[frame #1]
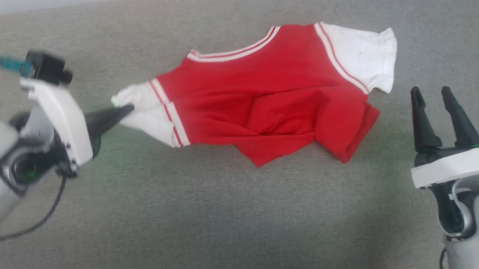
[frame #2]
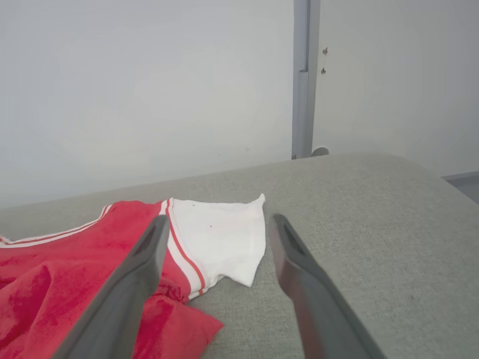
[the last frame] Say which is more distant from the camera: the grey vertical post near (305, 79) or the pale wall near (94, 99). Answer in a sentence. Between the grey vertical post near (305, 79) and the pale wall near (94, 99), the greater distance from the camera belongs to the grey vertical post.
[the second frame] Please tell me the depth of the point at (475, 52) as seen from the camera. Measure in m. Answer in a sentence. Measured from the camera, the point at (475, 52) is 0.554 m away.
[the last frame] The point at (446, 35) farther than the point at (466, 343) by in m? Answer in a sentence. Compared with the point at (466, 343), the point at (446, 35) is farther from the lens by 0.354 m.
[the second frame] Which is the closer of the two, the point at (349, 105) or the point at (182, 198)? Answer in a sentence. Checking the point at (349, 105) against the point at (182, 198), the one with less depth is the point at (182, 198).
